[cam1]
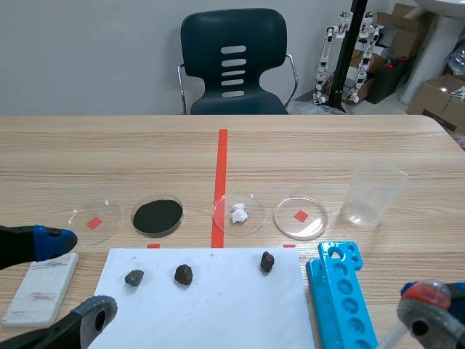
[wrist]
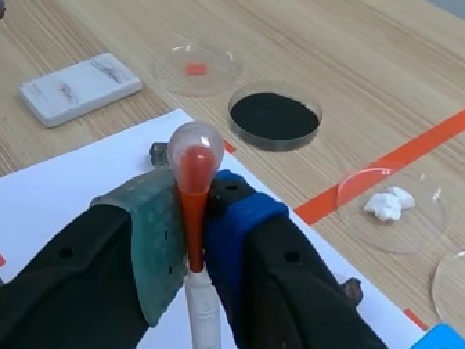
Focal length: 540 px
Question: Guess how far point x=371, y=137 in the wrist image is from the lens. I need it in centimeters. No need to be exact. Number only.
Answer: 51

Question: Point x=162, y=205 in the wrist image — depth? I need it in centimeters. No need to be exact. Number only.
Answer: 11

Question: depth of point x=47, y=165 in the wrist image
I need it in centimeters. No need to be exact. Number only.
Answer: 46

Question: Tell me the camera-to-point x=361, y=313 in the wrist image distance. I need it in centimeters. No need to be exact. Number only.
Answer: 37

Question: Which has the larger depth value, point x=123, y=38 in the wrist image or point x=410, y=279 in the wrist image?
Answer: point x=123, y=38 in the wrist image

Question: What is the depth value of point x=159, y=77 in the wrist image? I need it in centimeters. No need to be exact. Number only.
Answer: 56

